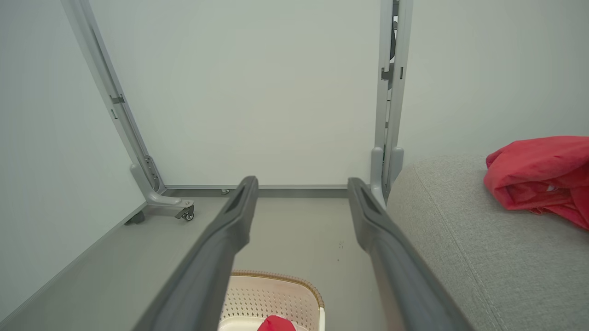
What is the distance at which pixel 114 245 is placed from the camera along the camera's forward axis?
0.85 m

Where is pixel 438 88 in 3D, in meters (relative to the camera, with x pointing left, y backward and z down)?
(-0.441, -0.677, -0.234)

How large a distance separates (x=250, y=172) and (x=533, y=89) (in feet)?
3.18

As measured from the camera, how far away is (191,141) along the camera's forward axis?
0.92 meters

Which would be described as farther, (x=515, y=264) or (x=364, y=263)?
(x=364, y=263)

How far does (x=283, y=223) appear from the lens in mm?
842

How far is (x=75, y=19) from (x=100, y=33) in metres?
0.11

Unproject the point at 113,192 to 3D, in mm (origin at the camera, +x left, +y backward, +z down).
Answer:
(650, -800, 101)

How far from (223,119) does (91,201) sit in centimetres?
51.5

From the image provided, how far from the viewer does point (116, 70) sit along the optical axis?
2.710ft

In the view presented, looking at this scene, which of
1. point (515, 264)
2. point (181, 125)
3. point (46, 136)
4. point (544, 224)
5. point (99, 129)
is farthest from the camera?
point (181, 125)

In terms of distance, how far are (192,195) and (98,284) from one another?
480 mm

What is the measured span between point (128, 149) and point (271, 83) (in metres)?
0.61

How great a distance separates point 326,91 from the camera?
745mm

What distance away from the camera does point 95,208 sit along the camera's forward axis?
739mm

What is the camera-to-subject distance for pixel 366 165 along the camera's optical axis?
2.750ft

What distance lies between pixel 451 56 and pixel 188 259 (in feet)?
2.69

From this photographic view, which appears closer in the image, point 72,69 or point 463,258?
point 463,258

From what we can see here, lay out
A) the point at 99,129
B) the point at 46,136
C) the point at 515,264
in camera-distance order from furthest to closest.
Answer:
the point at 99,129 → the point at 46,136 → the point at 515,264

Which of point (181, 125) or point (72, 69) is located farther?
point (181, 125)

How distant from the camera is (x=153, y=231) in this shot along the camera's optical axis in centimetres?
89.3

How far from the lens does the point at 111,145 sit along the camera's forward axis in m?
0.79

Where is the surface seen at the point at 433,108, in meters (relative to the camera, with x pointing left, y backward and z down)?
(-0.443, -0.706, -0.179)
